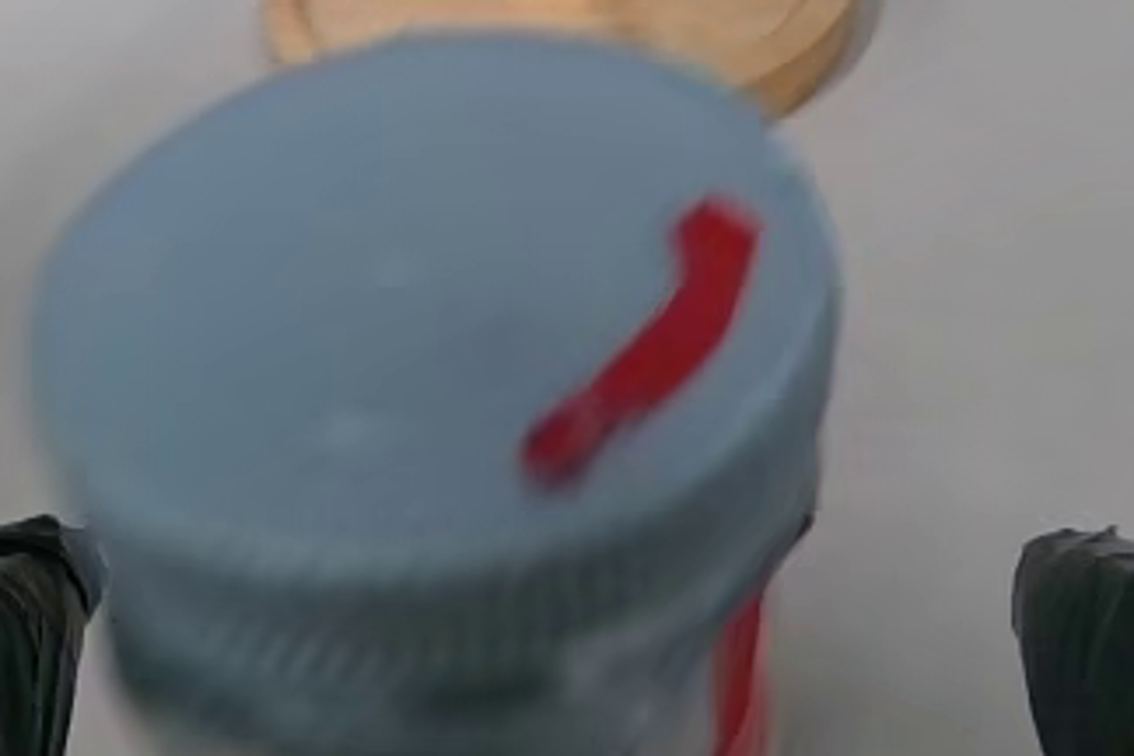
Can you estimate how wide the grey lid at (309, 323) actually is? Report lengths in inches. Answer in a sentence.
To grasp the grey lid at (309, 323), the gripper must open about 2.0 inches.
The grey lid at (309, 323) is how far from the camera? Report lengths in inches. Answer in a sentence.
The photo places the grey lid at (309, 323) at a depth of 3.3 inches.
